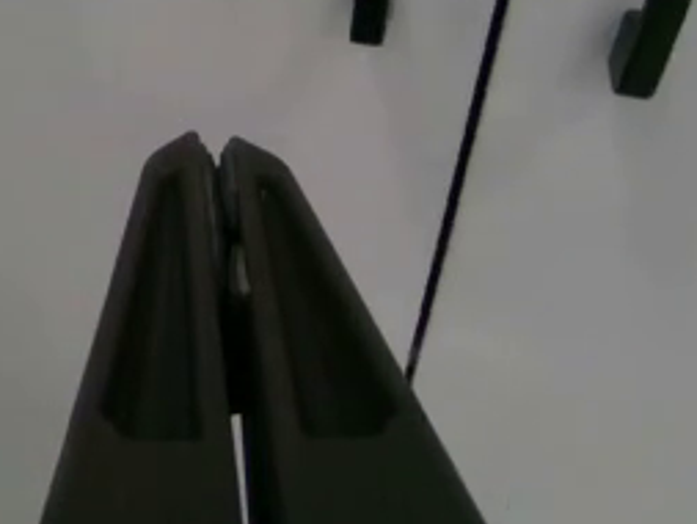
**Question:** distance camera point x=687, y=219
(in cm) Number only.
**Answer:** 29.6

**Question:** What's the range from the camera to point x=604, y=423, in cm? Number only.
**Answer:** 36.2

**Question:** Estimate, in the real 3D scene, the distance from point x=687, y=219 to point x=519, y=340. (in cm) Number only.
**Answer:** 7.5

**Question:** How far off is point x=629, y=332 from whoever took this picture, in cm? Number only.
**Answer:** 33.0

**Question:** What depth would a depth sensor at the camera report for point x=304, y=34, in cm? Number only.
**Answer:** 27.9

